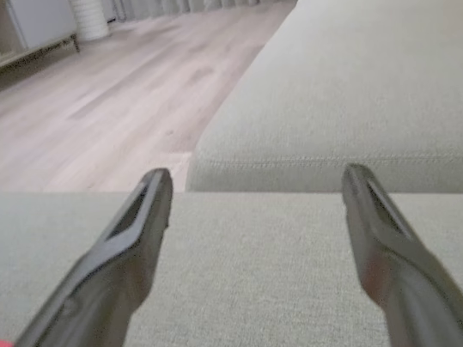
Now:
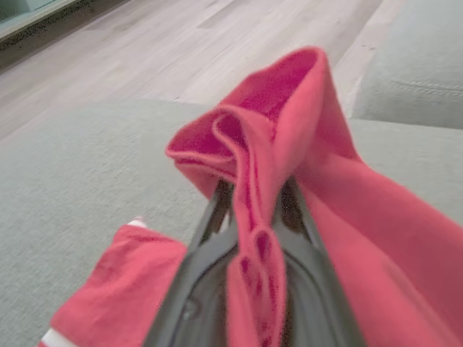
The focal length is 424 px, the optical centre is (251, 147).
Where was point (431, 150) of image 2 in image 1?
[208, 209]
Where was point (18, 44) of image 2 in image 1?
out of view
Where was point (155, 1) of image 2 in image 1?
[23, 95]
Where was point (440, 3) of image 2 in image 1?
[246, 96]
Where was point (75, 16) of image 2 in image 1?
out of view
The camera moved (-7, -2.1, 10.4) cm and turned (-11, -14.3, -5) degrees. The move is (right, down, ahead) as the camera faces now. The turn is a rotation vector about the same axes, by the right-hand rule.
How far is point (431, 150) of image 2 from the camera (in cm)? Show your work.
Same point in image 1: (208, 209)
Lens distortion: small
With the camera's turn undone = (208, 209) rotated by (11, 14.3, 5) degrees = (313, 128)
Disparity in x = 313 - 431 = -118 px
Pixels from centre = 313 - 251 = 62 px
Depth = (focal length * move right - pixels from centre * move ahead) / disparity = (424 * (-7) - 62 * 10.4) / (-118) = (-2968 - 644.8) / (-118) = -3612.8 / (-118) = 30.6 cm
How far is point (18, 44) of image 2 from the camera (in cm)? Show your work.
Same point in image 1: out of view, so can't triangulate
Estimated depth: about 222.0 cm
